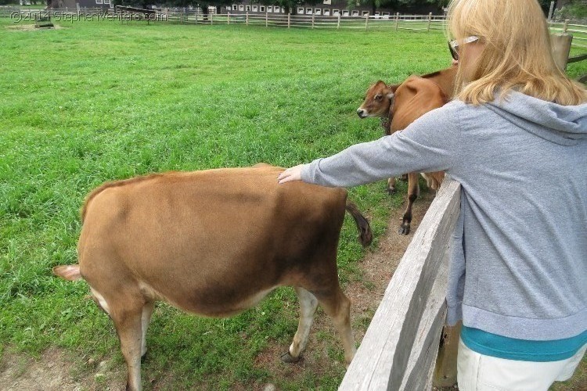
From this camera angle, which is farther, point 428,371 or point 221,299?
point 221,299

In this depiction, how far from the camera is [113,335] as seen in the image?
148 inches

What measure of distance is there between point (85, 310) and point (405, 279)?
3315 millimetres

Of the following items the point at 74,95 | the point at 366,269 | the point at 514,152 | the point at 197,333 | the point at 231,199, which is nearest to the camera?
the point at 514,152

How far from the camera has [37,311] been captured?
3.94m

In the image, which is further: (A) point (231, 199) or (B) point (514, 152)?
(A) point (231, 199)

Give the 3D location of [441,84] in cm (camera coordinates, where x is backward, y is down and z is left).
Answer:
(-715, -170, -226)

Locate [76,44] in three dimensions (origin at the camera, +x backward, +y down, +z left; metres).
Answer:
(-20.16, -6.51, 9.39)

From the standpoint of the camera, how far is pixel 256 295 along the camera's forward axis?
300cm

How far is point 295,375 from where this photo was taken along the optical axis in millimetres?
3473

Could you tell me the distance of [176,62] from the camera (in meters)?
16.0

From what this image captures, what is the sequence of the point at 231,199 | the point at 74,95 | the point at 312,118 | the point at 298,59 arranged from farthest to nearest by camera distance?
1. the point at 298,59
2. the point at 74,95
3. the point at 312,118
4. the point at 231,199

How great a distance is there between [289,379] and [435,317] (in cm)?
180

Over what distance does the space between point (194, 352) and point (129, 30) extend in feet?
89.5

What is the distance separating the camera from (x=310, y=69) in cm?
1381

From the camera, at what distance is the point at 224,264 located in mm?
2830

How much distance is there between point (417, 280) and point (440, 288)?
757 millimetres

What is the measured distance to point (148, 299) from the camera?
10.2ft

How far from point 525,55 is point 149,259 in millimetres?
2274

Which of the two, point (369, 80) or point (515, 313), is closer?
point (515, 313)

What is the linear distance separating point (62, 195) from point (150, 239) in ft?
10.5

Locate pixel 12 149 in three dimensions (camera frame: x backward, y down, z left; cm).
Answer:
(-690, -68, 415)

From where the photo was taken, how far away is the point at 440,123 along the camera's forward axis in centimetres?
165
